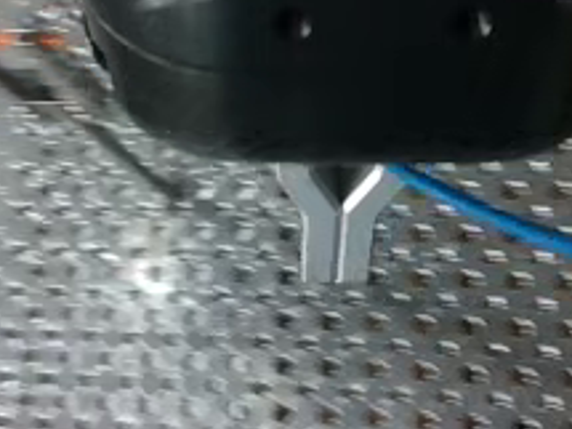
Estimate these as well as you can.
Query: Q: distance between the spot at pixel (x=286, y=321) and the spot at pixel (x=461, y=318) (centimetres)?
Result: 7.7
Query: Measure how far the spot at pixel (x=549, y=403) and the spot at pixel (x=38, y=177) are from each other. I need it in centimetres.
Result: 25.6
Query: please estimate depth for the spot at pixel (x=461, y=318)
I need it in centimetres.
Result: 34.6
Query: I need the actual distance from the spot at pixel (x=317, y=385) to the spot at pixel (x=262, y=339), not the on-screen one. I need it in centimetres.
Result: 3.2
